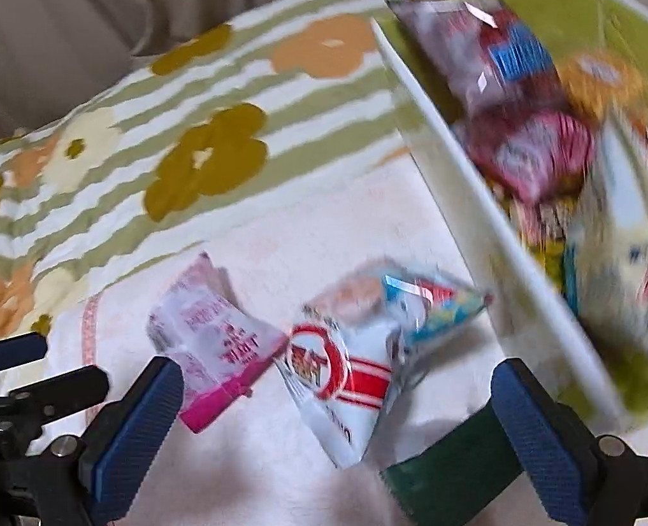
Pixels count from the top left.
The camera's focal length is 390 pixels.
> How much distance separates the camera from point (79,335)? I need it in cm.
30.1 cm
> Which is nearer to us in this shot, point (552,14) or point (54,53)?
point (552,14)
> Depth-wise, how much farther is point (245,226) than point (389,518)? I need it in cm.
12.0 cm
